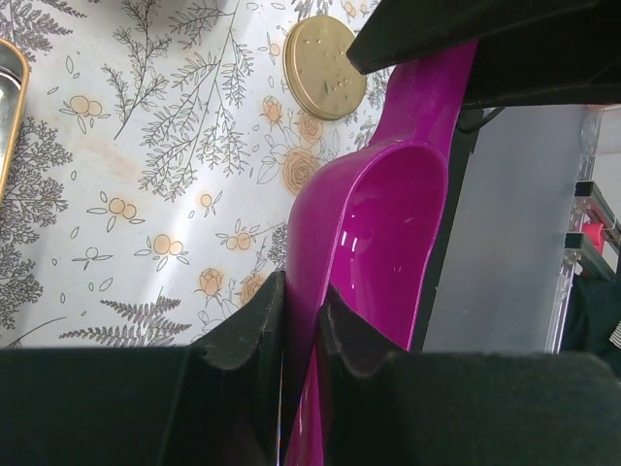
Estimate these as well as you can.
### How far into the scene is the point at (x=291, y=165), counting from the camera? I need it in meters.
Around 0.311 m.

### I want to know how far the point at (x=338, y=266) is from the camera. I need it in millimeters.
The camera is 154 mm from the point at (x=338, y=266).

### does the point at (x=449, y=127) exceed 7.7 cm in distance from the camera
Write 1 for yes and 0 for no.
1

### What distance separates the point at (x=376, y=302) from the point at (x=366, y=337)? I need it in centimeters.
About 7.1 cm, straight-line.

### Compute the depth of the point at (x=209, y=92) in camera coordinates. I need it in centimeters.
It's 26.5 cm away.

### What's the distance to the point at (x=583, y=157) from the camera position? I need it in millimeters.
The point at (x=583, y=157) sits about 747 mm away.

